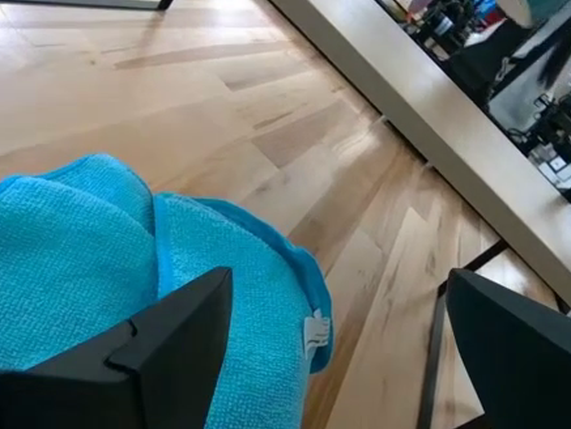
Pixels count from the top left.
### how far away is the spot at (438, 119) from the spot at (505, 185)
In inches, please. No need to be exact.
About 2 inches

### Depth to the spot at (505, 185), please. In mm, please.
About 222 millimeters

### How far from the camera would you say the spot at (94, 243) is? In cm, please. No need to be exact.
About 20 centimeters

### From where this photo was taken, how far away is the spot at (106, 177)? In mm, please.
About 244 millimeters

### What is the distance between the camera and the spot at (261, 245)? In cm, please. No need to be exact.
About 22 centimeters

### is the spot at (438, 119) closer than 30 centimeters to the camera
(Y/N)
Y

